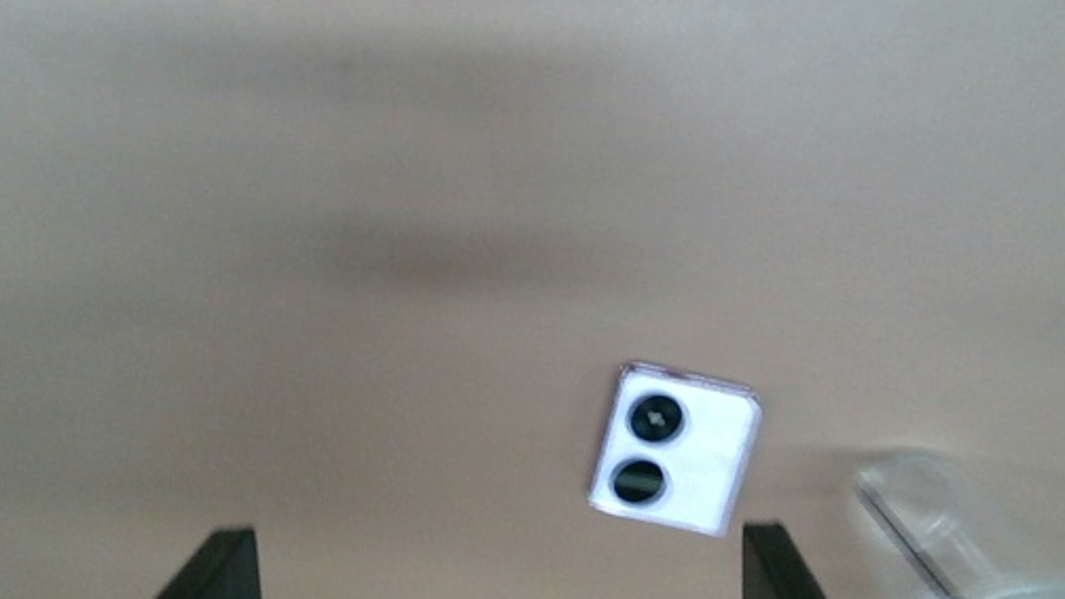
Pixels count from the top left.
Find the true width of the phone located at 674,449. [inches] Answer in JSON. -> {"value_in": 3.3}
